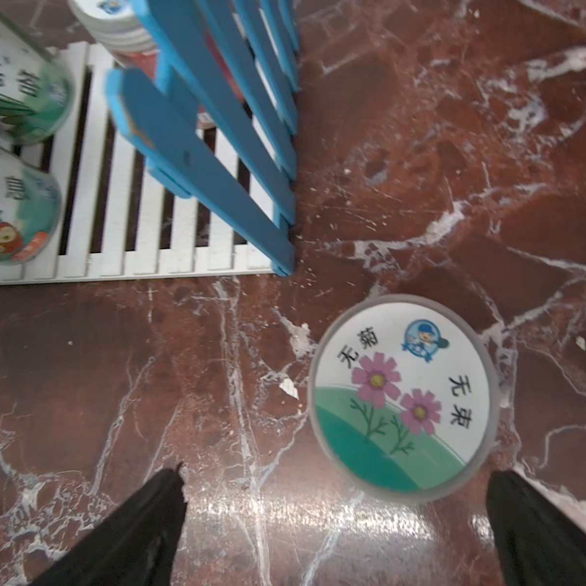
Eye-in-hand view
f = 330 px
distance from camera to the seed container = 146 mm
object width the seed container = 83 mm
